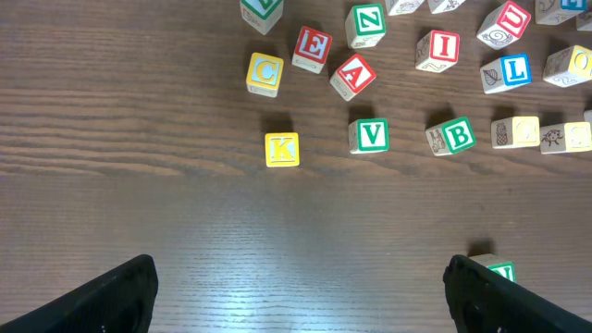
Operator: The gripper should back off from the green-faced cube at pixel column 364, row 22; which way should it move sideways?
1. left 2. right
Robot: 1. left
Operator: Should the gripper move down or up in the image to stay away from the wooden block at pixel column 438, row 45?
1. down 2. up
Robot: 1. down
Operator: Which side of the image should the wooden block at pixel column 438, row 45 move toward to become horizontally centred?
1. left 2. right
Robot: 1. left
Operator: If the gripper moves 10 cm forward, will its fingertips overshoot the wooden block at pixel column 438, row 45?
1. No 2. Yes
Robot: 1. No
